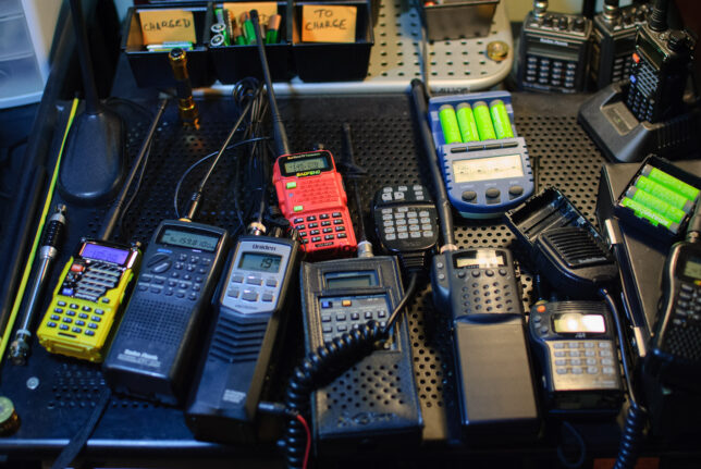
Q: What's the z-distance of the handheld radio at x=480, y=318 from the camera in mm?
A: about 941 mm
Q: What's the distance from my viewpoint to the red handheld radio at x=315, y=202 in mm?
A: about 1033 mm
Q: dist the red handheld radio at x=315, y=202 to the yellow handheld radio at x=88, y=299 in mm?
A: about 209 mm
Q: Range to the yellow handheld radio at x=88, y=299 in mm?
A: about 963 mm
